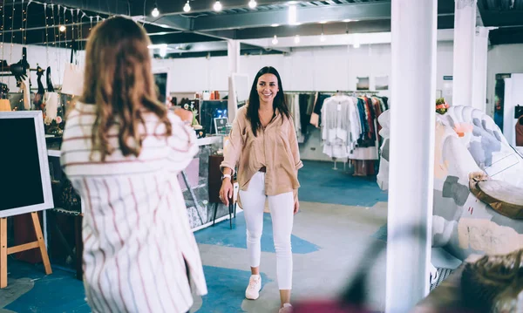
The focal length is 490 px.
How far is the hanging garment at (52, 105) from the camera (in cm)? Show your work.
Opposite edges: (53, 91), (50, 122)
Physical span: about 32.6 cm
Span in the image = sqrt((53 - 50)^2 + (122 - 91)^2) = 31 px
Distance from the camera = focal length * physical span / span in the image = 490 * 32.6 / 31 = 515.3 cm
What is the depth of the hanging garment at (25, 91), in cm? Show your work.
Opposite edges: (25, 77), (27, 110)
Physical span: about 34.4 cm
Span in the image = sqrt((27 - 25)^2 + (110 - 77)^2) = 33 px
Distance from the camera = focal length * physical span / span in the image = 490 * 34.4 / 33 = 510.8 cm
